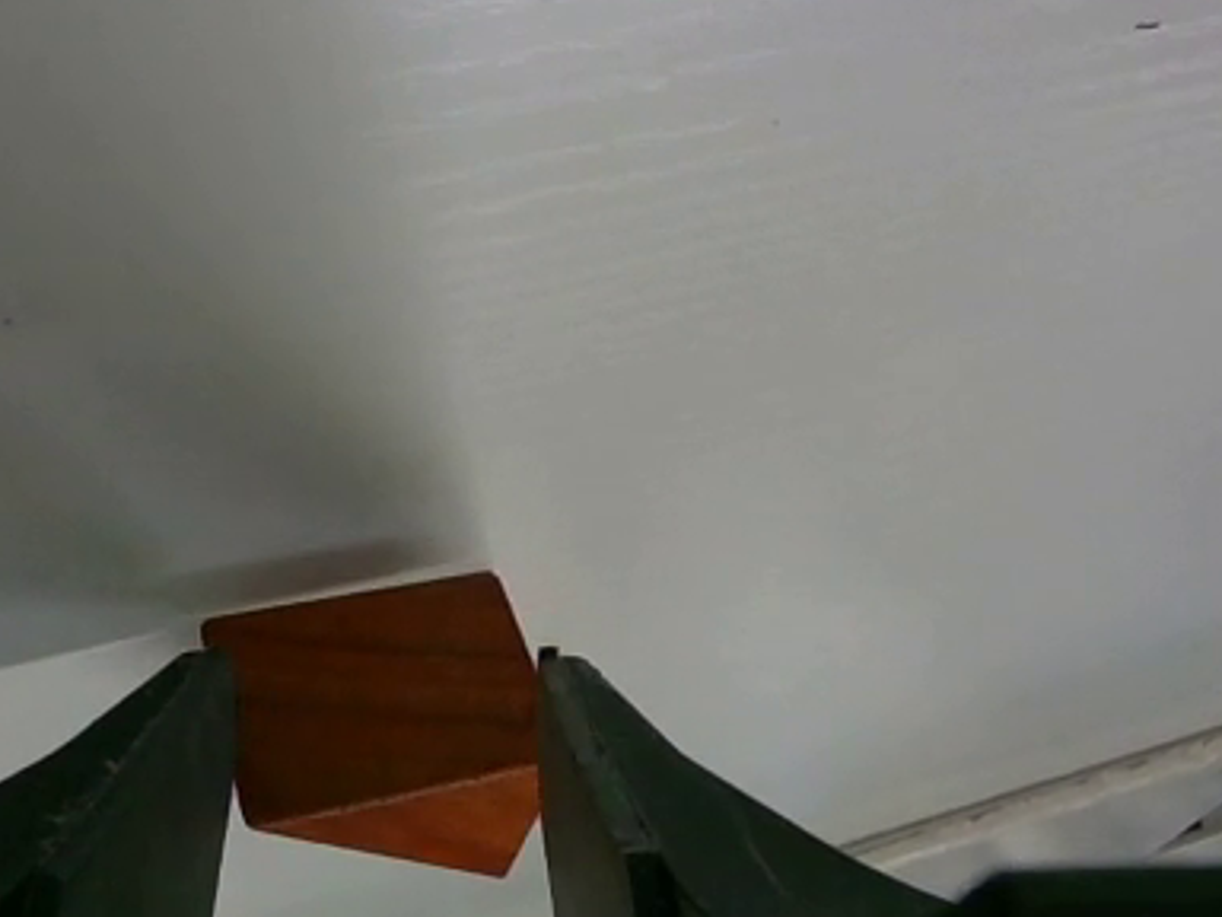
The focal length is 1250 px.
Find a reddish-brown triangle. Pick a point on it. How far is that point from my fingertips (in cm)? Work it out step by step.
Where the fingertips would meet: at (378, 669), depth ~ 14.9 cm
Reddish-brown triangle: at (383, 702), depth ~ 15.4 cm
Ahead = object depth - fingertip depth = 15.4 - 14.9 = 0.5 cm
Right of the fingertips ~ 0.0 cm
Down from the fingertips ~ 0.5 cm
Distance = sqrt(ahead**2 + right**2 + down**2) = sqrt(0.5**2 + 0.0**2 + 0.5**2) = 0.7 cm
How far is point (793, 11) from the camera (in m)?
0.109
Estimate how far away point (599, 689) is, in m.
0.124
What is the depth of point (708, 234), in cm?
12.9
